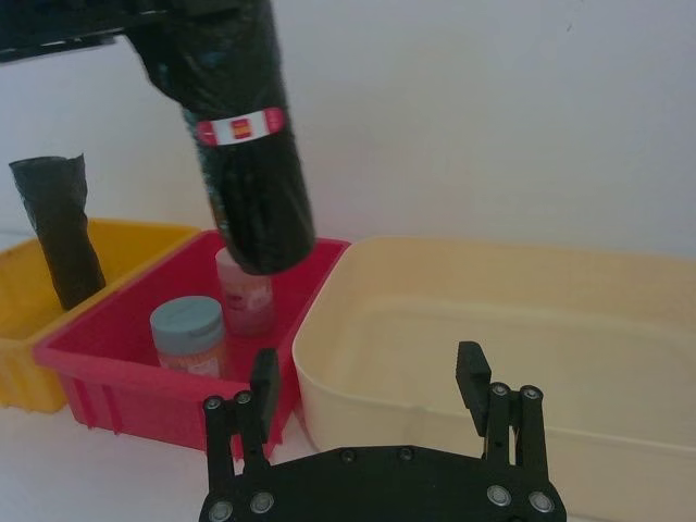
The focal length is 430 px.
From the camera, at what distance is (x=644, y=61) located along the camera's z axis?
13.88 inches

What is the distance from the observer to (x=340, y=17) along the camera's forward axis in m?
0.40

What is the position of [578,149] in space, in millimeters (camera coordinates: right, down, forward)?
(219, -105, 398)

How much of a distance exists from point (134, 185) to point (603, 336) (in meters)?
0.57

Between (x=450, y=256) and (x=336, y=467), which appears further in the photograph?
(x=450, y=256)

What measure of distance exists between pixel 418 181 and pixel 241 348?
248 mm

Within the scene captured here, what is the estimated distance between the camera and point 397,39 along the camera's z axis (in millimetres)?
399

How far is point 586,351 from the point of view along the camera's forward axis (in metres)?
0.37

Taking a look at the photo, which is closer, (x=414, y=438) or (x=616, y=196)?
(x=414, y=438)

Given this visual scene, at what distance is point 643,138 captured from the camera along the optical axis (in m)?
0.38

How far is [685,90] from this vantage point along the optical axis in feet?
1.16

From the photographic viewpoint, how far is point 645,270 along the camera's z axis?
369 mm

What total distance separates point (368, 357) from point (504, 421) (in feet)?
0.79

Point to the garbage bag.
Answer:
[258, 207]

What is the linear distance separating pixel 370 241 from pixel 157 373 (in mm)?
225

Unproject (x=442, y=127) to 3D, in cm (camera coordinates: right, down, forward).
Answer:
(9.7, -13.3, 42.4)

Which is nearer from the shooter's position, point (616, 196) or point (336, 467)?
point (336, 467)

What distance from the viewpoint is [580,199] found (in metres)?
0.42
